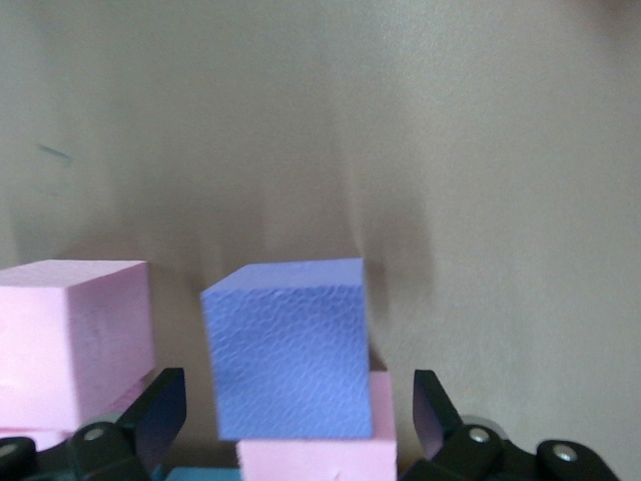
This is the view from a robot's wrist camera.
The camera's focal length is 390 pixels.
Prompt: Are both of these false from the camera's view: 'the pink block at (76, 341) is left of the gripper' and 'the gripper is right of the pink block at (76, 341)'?
Response: No.

Prompt: Starting above the purple block at (285, 323), does the gripper need to move left in the image to reach the pink block at (76, 341)?
Response: Yes.

